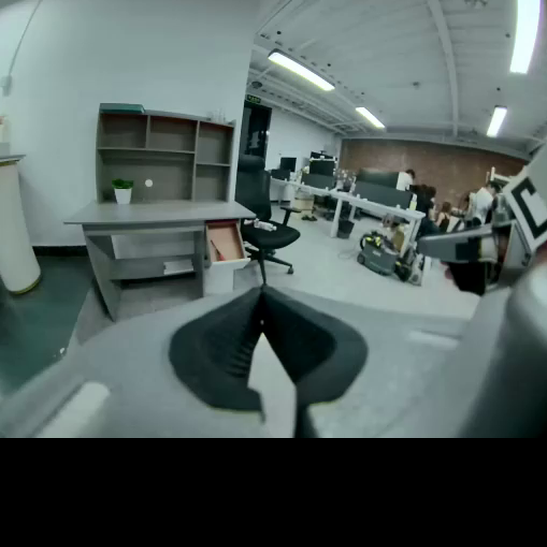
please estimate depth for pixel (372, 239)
That's 1.89 m.
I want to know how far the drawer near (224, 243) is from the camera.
The camera is 0.93 m from the drawer near (224, 243).
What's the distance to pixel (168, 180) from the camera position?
1.00 m or so.
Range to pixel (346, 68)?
1.98 m, roughly.
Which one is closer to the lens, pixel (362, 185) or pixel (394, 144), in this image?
I'd say pixel (362, 185).
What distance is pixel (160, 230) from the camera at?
I'd say 0.72 m.
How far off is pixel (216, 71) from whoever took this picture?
Pixel (216, 71) sits about 0.89 m away.
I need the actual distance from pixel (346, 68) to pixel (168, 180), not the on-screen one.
Estimated: 3.18 m.
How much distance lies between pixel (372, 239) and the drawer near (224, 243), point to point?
Estimated: 1.81 m.
